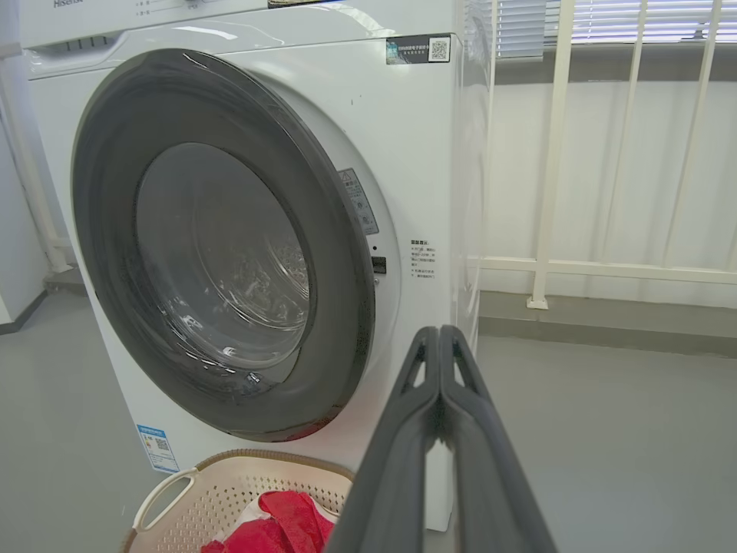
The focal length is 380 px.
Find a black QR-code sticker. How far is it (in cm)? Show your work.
Position in the image: (418, 50)
Opposite edges: (386, 50), (450, 48)
Size in pixels = √((450 − 386)² + (50 − 48)²) = 64 px
Real size ≈ 6.6 cm
Depth = focal length × real size / size in pixels = 380 × 6.6 / 64 = 39.2 cm
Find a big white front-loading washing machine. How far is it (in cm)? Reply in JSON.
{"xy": [414, 153], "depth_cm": 41.6}
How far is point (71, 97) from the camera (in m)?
0.492
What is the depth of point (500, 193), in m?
1.353
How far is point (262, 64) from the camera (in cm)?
42.0
